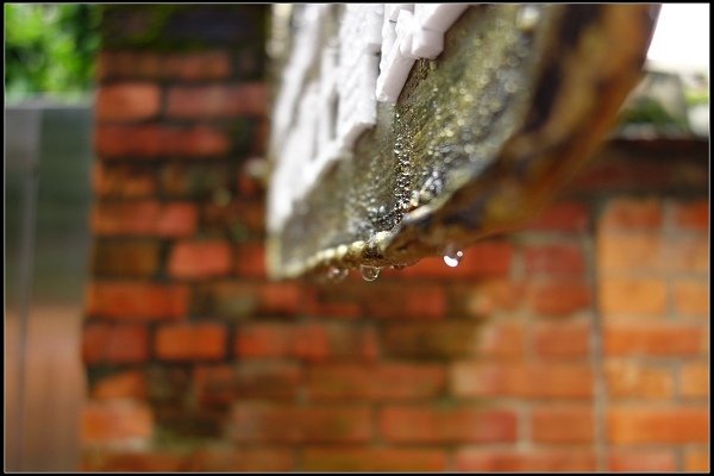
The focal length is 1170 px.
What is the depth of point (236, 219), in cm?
176.4
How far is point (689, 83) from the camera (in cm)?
174.1
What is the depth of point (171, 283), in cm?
174.4
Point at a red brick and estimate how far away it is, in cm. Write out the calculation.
Pixel: (374, 459)
Edges: (302, 458), (445, 459)
Span in pixels = √((445 - 302)² + (459 - 458)²) = 143 px
Real span ≈ 21.0 cm
Distance = focal length × real span / span in pixels = 1170 × 21.0 / 143 = 171.8 cm
